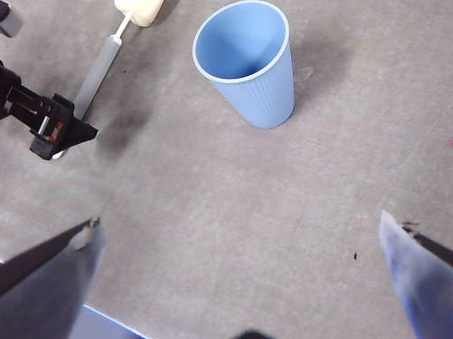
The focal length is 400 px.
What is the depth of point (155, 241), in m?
0.394
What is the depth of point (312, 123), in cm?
40.0
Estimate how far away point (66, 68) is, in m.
0.522
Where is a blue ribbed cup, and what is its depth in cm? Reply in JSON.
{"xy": [242, 51], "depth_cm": 37.6}
